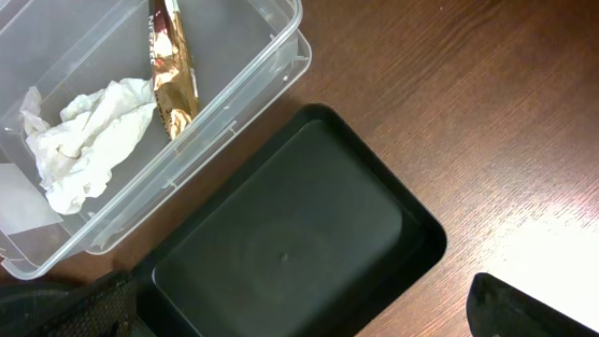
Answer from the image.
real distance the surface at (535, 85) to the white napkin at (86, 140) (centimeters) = 45
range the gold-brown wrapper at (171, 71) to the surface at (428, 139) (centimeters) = 26
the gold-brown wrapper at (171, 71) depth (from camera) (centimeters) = 33
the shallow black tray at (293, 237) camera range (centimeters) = 36
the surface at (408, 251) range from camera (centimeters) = 36
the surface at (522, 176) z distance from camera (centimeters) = 35
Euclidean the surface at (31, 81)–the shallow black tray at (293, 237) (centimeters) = 34
